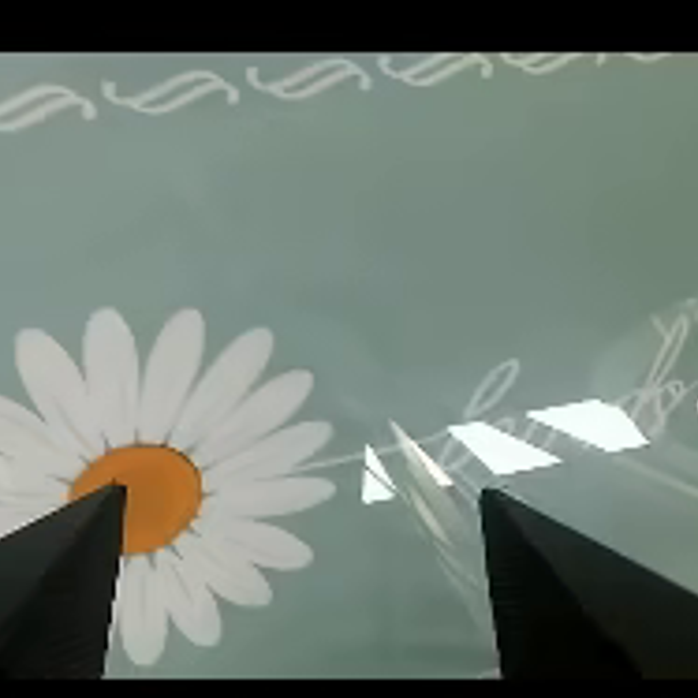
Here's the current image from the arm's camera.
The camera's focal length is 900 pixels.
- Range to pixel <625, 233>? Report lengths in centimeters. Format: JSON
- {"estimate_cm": 28.2}
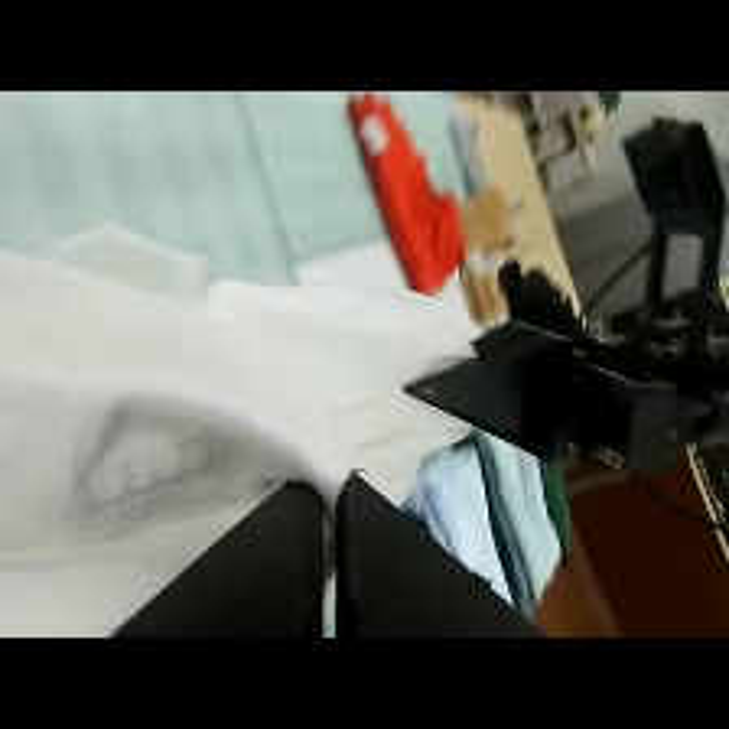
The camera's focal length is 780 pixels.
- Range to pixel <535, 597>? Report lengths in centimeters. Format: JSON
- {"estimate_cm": 127.3}
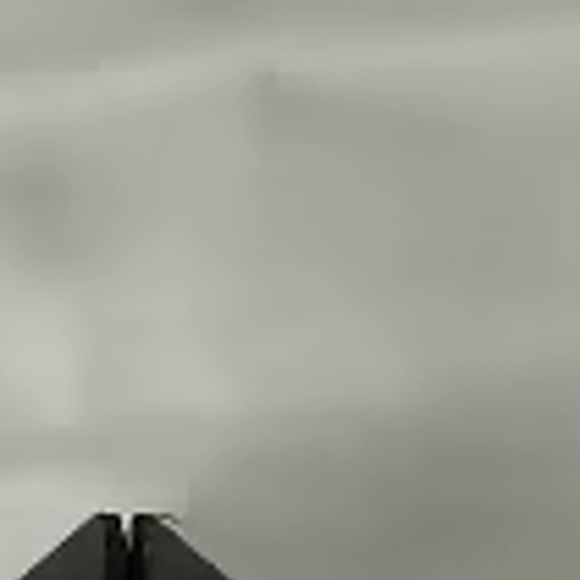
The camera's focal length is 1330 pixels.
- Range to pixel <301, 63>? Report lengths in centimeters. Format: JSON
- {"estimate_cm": 29.8}
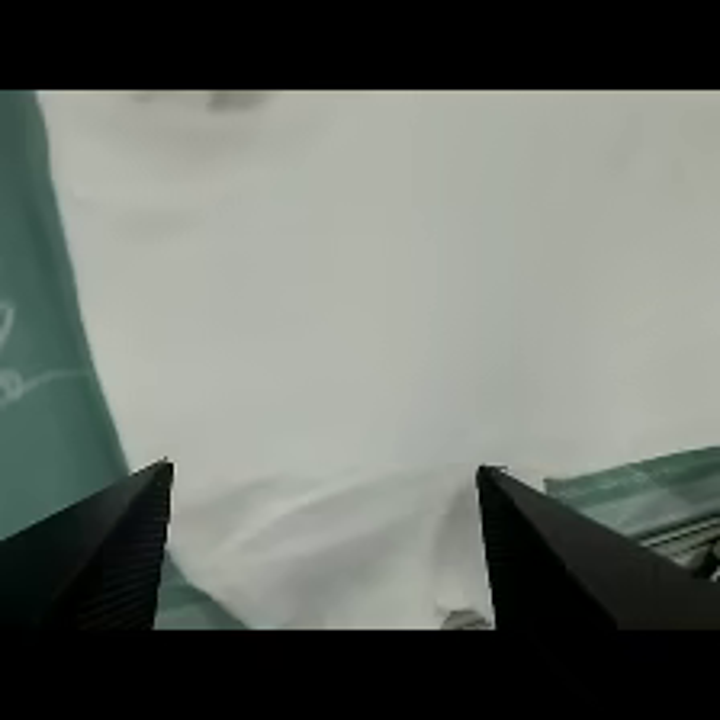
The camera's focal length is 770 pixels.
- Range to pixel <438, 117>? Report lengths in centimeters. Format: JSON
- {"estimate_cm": 25.7}
